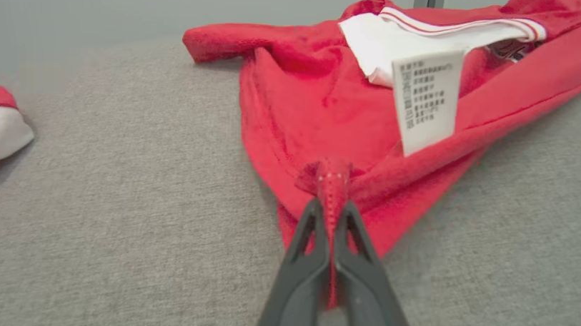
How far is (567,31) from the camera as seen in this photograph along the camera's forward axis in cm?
23.6

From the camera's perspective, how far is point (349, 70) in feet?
0.81

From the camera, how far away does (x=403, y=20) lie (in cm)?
30.7

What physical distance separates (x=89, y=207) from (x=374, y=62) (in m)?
0.20

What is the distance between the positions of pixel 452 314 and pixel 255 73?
197 mm

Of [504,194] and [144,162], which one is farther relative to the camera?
[144,162]

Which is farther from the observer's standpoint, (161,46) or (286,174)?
(161,46)

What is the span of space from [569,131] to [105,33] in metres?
0.72

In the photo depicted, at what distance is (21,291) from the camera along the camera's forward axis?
6.51 inches

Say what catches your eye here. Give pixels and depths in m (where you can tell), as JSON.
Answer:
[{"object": "garment", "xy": [340, 117], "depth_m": 0.216}, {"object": "white care label", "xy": [425, 97]}]

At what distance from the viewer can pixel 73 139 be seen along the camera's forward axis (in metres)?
0.25

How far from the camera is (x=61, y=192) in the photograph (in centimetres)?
21.0

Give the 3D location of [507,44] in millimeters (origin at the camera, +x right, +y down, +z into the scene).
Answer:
(155, -86, 234)

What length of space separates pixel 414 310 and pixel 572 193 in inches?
4.25

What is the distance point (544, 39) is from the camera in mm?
231

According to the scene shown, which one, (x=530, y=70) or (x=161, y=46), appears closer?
(x=530, y=70)

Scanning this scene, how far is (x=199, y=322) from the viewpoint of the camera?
0.14m

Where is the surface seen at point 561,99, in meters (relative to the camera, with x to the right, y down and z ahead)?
(0.159, -0.038, 0.186)
